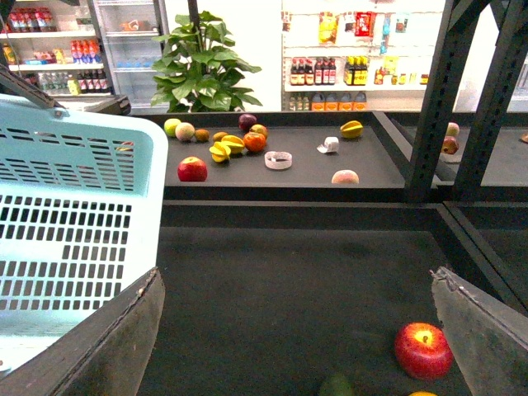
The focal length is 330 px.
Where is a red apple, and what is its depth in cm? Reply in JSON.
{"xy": [191, 168], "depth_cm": 104.6}
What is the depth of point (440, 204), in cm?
82.5
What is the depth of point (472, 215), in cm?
82.2
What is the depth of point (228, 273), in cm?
71.9
